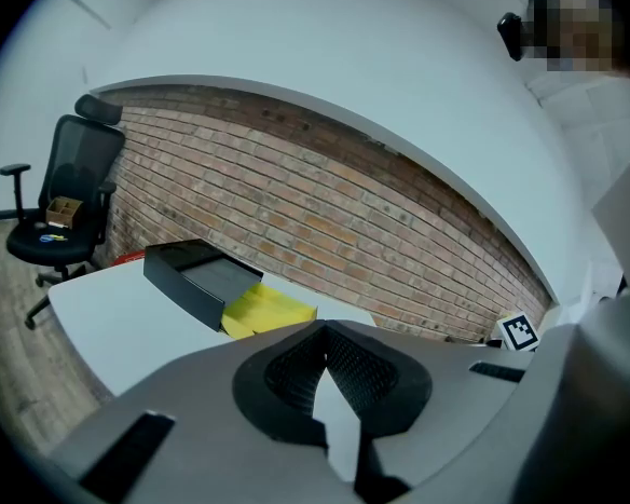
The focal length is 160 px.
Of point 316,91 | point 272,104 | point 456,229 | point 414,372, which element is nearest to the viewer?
point 414,372

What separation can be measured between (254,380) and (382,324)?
820 mm

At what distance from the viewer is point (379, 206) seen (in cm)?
62.5

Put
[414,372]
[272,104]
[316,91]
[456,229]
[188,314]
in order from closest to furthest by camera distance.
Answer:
[414,372], [188,314], [316,91], [272,104], [456,229]

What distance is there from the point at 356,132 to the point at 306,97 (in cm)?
24.5

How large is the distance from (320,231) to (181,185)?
27.33 inches

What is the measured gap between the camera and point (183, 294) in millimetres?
291

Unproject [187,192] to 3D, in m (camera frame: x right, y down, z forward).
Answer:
(-0.596, -0.266, 0.622)

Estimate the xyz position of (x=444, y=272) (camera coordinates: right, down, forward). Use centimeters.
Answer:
(64.5, 11.1, 67.7)

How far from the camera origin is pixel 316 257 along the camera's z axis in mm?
667

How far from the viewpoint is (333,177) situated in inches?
23.89

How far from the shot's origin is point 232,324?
11.70 inches

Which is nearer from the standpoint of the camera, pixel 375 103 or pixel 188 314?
pixel 188 314

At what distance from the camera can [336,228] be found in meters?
0.644

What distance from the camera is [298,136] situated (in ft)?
1.888

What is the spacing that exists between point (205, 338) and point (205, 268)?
182 mm

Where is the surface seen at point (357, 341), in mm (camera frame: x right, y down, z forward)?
(22, 48, 79)

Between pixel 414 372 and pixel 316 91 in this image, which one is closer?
pixel 414 372

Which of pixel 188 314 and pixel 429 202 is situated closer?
pixel 188 314

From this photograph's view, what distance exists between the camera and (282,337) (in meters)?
0.089

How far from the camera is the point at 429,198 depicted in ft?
2.004

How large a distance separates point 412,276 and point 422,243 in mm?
161

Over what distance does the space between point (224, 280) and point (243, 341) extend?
13.80 inches
